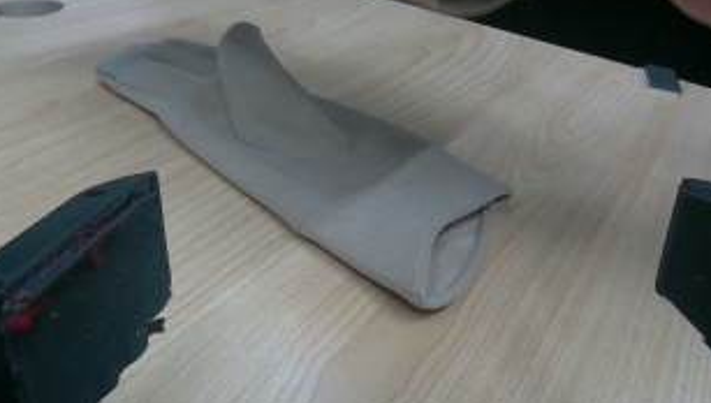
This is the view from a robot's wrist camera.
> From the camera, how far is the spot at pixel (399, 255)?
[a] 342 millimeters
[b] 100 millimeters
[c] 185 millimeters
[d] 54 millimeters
c
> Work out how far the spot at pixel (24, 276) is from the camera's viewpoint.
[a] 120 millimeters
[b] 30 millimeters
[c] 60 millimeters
c
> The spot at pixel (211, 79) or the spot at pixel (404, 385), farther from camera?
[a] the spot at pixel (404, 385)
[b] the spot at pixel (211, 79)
b
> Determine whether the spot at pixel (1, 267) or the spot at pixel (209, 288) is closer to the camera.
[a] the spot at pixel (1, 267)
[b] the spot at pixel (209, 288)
a
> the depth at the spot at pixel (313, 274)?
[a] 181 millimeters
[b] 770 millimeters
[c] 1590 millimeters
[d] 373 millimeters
a
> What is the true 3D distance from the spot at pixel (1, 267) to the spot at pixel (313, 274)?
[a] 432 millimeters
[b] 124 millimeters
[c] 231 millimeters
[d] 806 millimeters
b
